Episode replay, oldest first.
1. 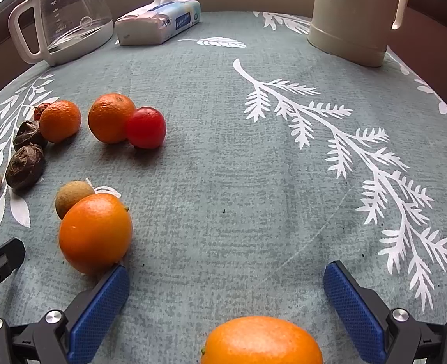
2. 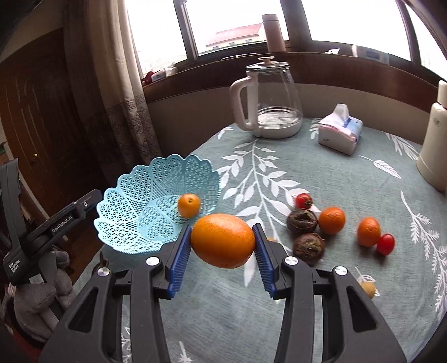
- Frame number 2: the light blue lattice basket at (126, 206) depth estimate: 28.3 centimetres
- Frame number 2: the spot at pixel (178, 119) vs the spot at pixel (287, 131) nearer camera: The spot at pixel (287, 131)
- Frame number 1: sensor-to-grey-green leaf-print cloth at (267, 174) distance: 14.2 centimetres
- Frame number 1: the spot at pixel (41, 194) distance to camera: 14.4 centimetres
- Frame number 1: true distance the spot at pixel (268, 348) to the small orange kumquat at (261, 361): 0.5 centimetres
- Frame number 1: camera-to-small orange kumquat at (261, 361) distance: 5.8 centimetres
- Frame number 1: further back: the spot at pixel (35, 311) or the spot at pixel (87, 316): The spot at pixel (35, 311)
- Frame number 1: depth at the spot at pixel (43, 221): 12.9 centimetres
